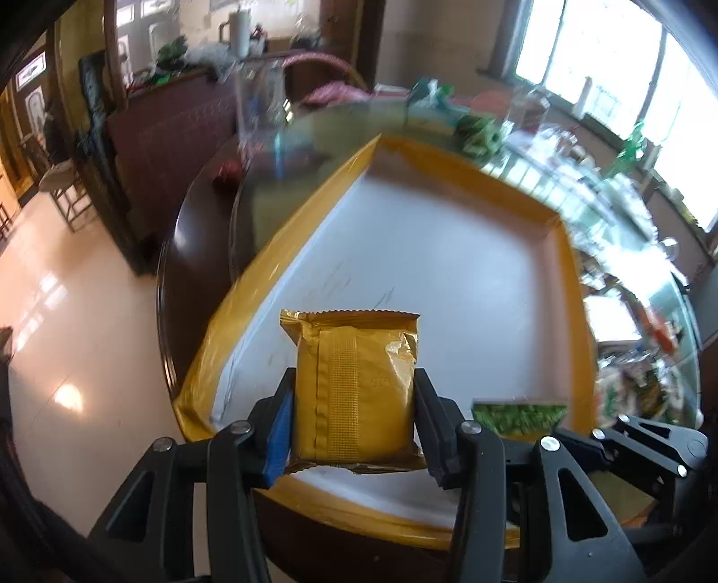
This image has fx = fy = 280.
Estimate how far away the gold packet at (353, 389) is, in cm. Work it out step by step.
Physical size ≈ 4.5 cm
Edges: (295, 392), (413, 387)
Size in pixels = sqrt((413 - 295)^2 + (392 - 387)^2) = 118 px
Distance = focal length * physical size / size in pixels = 280 * 4.5 / 118 = 10.7 cm
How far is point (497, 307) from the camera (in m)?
0.262
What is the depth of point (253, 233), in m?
0.304
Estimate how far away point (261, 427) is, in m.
0.078
